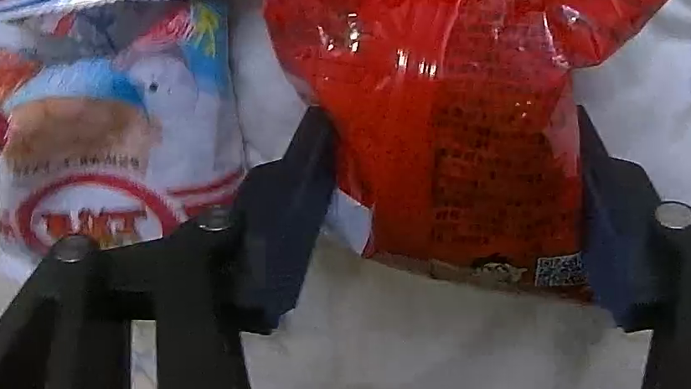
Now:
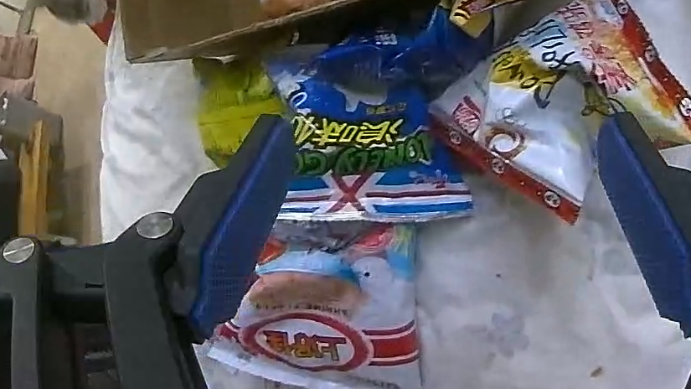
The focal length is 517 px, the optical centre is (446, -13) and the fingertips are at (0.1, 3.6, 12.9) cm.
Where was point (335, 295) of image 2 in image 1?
[115, 133]
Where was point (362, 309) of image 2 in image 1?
[157, 152]
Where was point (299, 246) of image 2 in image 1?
[58, 61]
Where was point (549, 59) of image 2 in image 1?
out of view
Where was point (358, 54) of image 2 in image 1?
out of view
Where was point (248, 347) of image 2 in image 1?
[30, 244]
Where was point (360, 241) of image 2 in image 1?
[140, 36]
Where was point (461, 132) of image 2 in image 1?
out of view
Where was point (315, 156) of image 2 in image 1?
out of view
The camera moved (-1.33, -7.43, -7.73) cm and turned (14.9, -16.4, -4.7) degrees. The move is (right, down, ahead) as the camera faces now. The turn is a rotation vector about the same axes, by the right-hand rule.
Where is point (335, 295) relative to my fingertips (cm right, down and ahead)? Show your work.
Same point in image 1: (115, 133)
Lens distortion: too large to triangulate
Depth: about 20.9 cm
Right of the camera: about -5.2 cm
Down from the camera: about 14.5 cm
Offset = (right, down, depth) - fingertips = (-5.2, 14.5, 20.9) - (0.1, 3.6, 12.9) = (-5.3, 10.9, 8.0) cm
Would the fingertips close on that exact spot? no
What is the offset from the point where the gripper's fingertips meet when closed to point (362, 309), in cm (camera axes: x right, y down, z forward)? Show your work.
Same point in image 1: (157, 152)
Lens distortion: too large to triangulate
Depth: about 20.9 cm
Right of the camera: about -4.0 cm
Down from the camera: about 15.3 cm
Offset = (right, down, depth) - fingertips = (-4.0, 15.3, 20.9) - (0.1, 3.6, 12.9) = (-4.1, 11.7, 8.0) cm
Would the fingertips close on that exact spot? no
